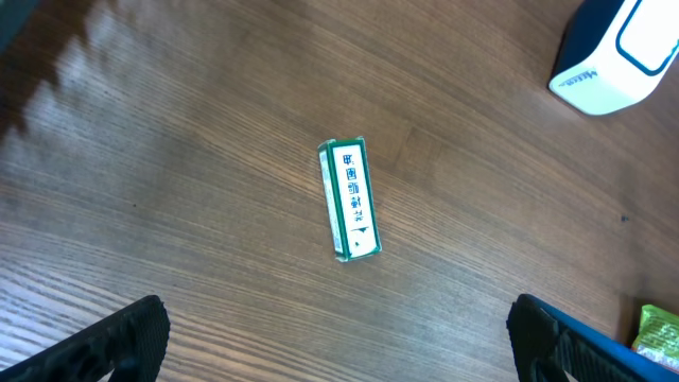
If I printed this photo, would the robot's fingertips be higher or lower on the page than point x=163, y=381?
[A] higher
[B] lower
A

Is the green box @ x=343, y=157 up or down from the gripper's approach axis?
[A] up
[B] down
B

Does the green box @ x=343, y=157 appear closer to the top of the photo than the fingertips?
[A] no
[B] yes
B

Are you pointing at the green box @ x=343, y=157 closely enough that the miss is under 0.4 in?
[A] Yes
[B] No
B

